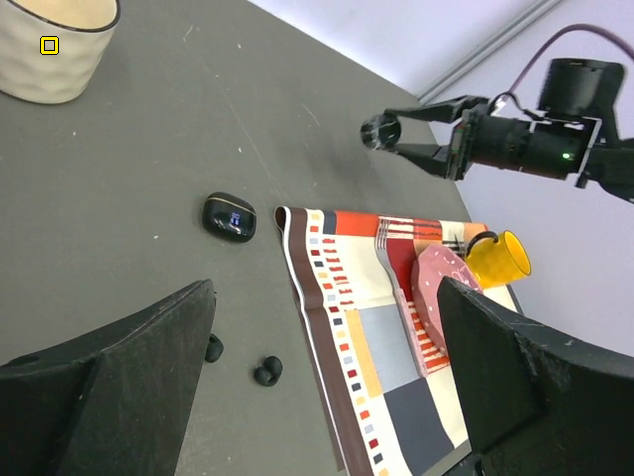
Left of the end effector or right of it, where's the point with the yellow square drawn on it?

Left for the point with the yellow square drawn on it.

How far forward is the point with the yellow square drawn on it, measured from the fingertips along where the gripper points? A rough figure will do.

Something like 18 cm.

